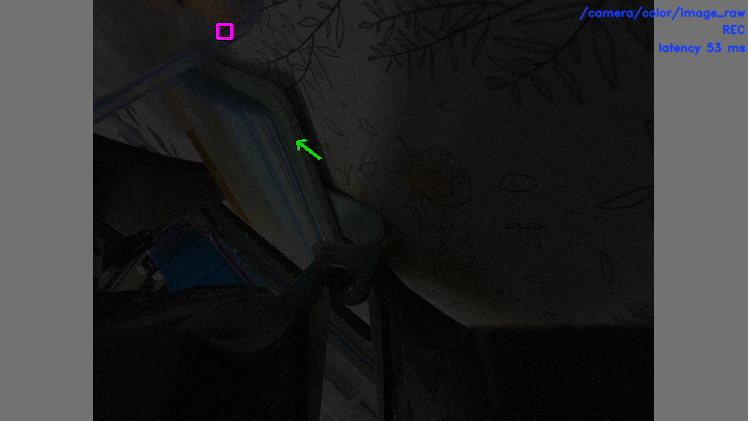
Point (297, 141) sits twelve centimetres from the camera.
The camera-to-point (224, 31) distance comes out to nine centimetres.
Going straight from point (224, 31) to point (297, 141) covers four centimetres.
